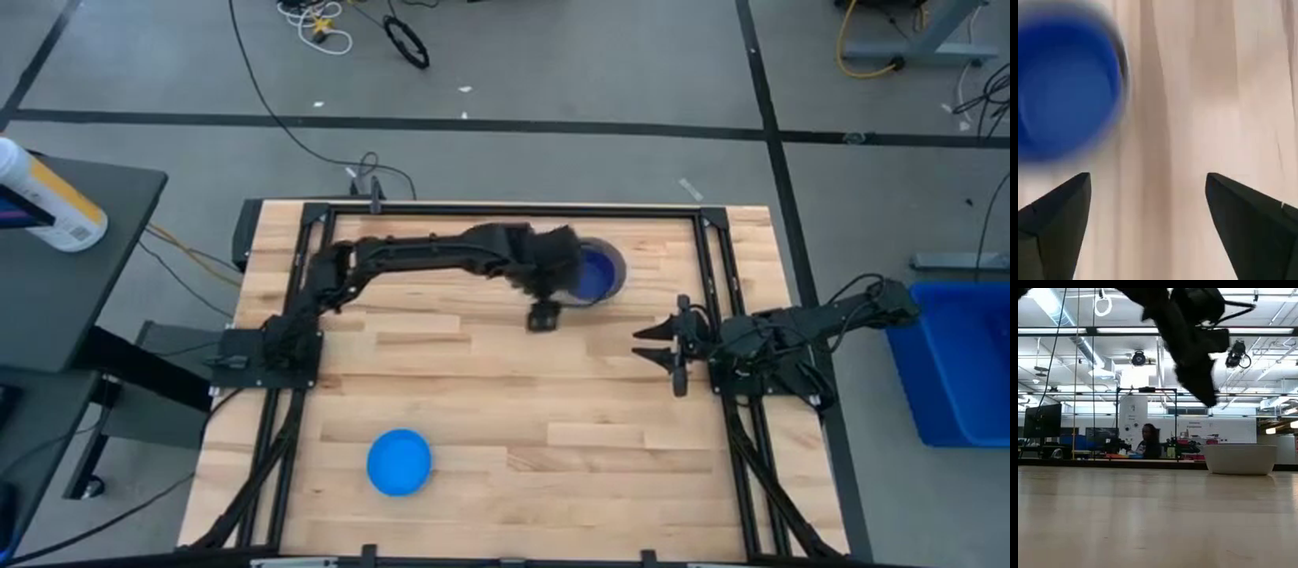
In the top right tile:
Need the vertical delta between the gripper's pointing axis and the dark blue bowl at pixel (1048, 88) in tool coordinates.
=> Up: 2.0 cm.
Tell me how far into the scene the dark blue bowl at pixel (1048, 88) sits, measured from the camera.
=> Approximately 24.8 cm.
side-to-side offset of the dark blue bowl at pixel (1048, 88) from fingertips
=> Left: 8.8 cm.
